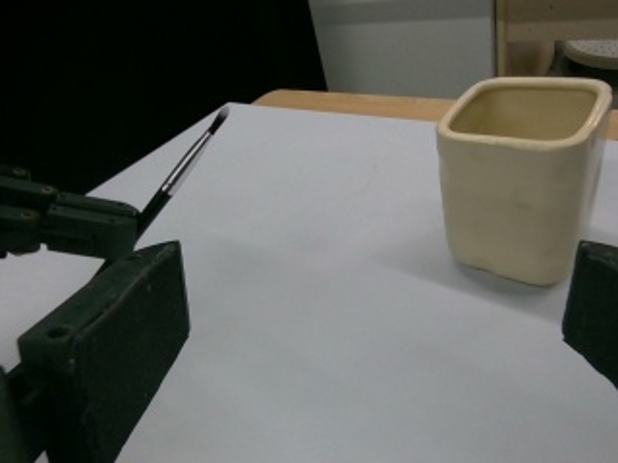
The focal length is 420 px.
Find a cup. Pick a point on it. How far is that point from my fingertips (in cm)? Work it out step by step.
Where the fingertips would meet: pixel (370, 255), depth ≈ 11.2 cm
Cup: pixel (524, 126), depth ≈ 28.0 cm
Ahead = object depth - fingertip depth = 28.0 - 11.2 = 16.8 cm
Right of the fingertips ≈ 11.7 cm
Down from the fingertips ≈ -7.7 cm
Total distance = √(ahead² + right² + down²) = √(16.8² + 11.7² + (-7.7)²) = 21.9 cm
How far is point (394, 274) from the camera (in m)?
0.311
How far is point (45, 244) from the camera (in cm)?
20.6
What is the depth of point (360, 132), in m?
0.500
